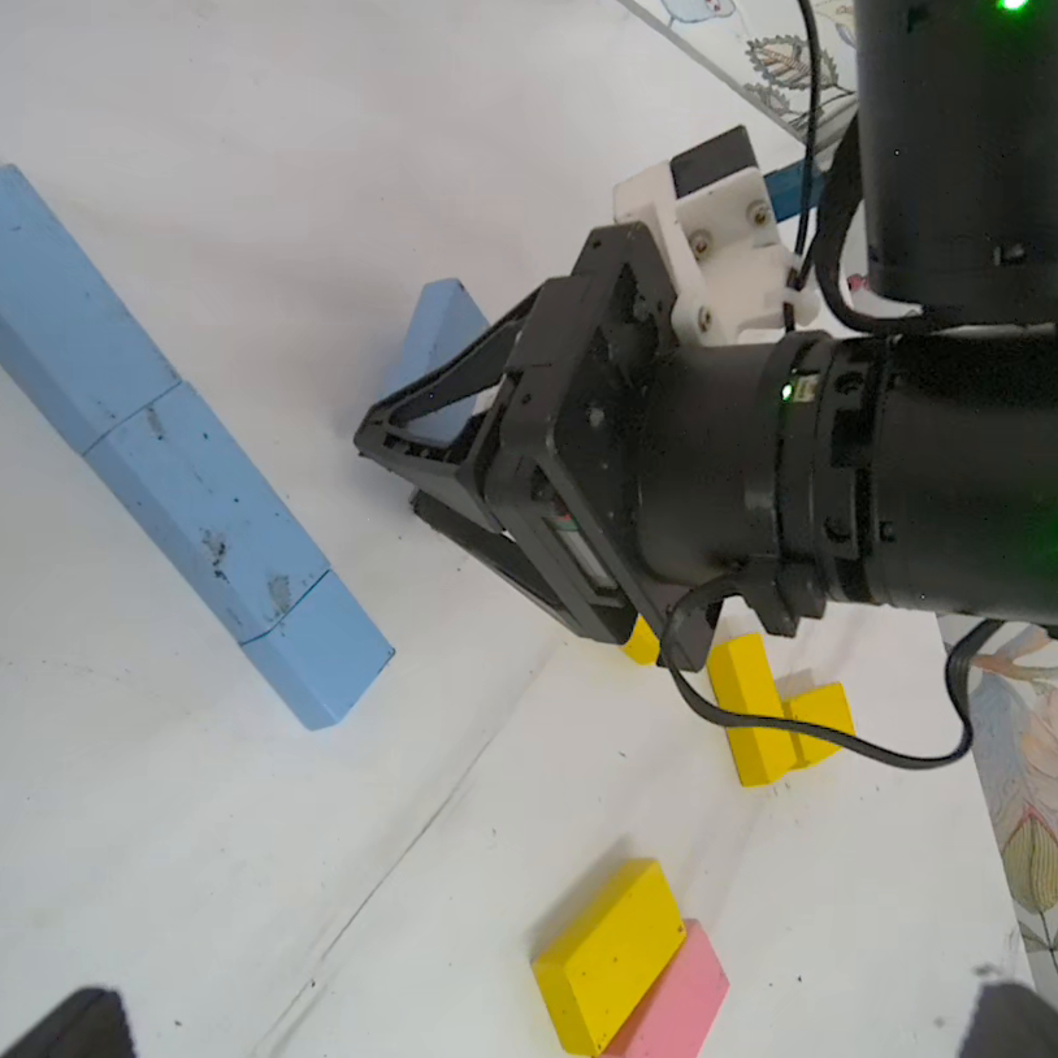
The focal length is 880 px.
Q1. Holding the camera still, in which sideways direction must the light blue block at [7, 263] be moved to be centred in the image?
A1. Right.

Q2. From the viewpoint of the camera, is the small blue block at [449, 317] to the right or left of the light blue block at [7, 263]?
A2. Right.

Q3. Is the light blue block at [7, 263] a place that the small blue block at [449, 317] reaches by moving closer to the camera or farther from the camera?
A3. Closer.

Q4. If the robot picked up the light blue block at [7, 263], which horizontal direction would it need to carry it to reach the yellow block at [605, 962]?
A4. Right.

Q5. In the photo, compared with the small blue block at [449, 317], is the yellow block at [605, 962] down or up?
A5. Down.

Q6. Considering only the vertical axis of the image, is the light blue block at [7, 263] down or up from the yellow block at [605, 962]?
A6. Up.

